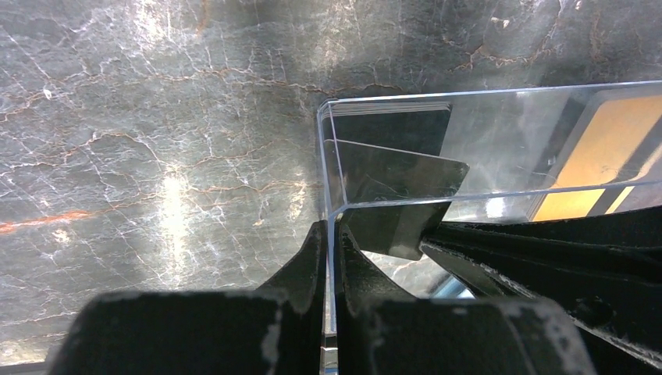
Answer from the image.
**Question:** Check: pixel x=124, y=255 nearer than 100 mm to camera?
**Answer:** no

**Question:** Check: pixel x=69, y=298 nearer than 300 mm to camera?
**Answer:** yes

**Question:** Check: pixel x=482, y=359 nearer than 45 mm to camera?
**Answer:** yes

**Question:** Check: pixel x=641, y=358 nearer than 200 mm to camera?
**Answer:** yes

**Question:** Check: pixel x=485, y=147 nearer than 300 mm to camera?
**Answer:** yes

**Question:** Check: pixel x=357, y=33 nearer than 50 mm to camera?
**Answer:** no

